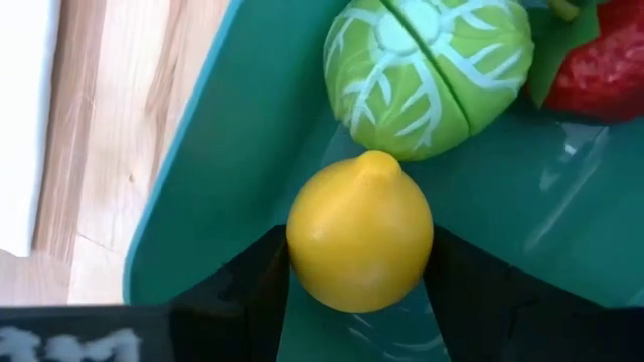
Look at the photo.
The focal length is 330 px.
Please state where the light green round cabbage is relative to the camera as three numbers (x, y, z) in inches, using axes x right, y up, z backward.
[1.0, 1.2, -3.2]
Relative to the camera, what is the 3D location of the yellow lemon? Give three values in inches along the axes x right, y up, z backward.
[0.3, -0.4, -3.3]
